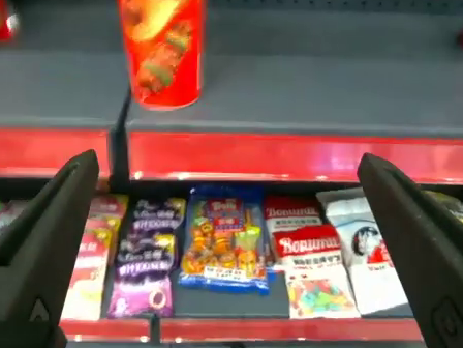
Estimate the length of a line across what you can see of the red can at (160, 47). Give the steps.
Real size: about 6.1 cm
Edge pixels: (126, 47), (201, 47)
Size in pixels = 201 - 126 = 75 px
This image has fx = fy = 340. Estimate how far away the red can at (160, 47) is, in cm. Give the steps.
Depth = focal length * real size / size in pixels = 340 * 6.1 / 75 = 27.7 cm
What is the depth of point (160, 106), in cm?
30.2
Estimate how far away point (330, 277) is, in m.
0.619
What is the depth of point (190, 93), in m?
0.303
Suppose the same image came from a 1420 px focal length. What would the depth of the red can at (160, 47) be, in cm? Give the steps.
Depth = focal length * real size / size in pixels = 1420 * 6.1 / 75 = 115.5 cm
